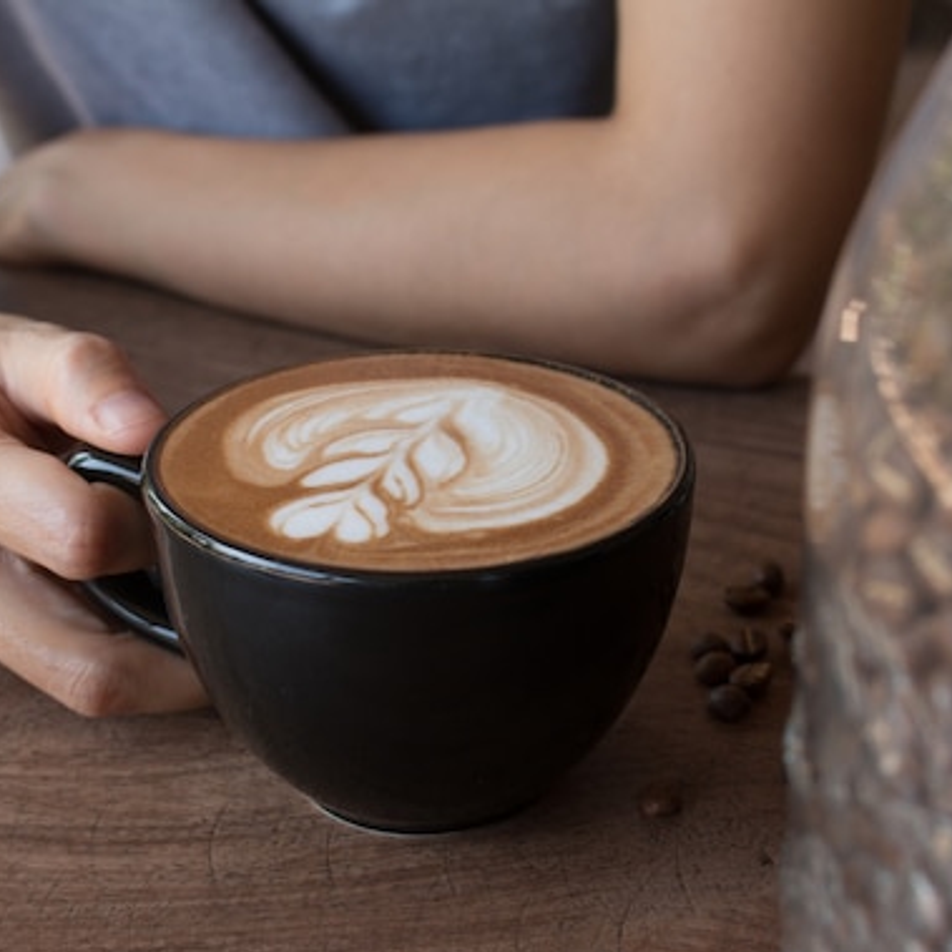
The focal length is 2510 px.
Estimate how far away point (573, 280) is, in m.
0.698
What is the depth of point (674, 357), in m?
0.684
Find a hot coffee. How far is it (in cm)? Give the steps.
Position in the image: (415, 463)
Edges: (154, 468), (676, 458)
Size in the image = sqrt((676 - 154)**2 + (468 - 458)**2) = 522 px
Actual size ~ 9.7 cm
Depth = focal length * actual size / size in the image = 2510 * 9.7 / 522 = 46.6 cm
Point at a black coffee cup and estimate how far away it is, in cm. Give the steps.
Position in the image: (413, 624)
Edges: (91, 589), (674, 589)
Size in the image = 674 - 91 = 583 px
Actual size ~ 10.2 cm
Depth = focal length * actual size / size in the image = 2510 * 10.2 / 583 = 43.9 cm
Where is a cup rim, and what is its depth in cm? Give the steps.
Position in the image: (430, 573)
Edges: (149, 508), (692, 473)
Size in the image = sqrt((692 - 149)**2 + (508 - 473)**2) = 544 px
Actual size ~ 9.6 cm
Depth = focal length * actual size / size in the image = 2510 * 9.6 / 544 = 44.3 cm
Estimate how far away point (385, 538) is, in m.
0.437
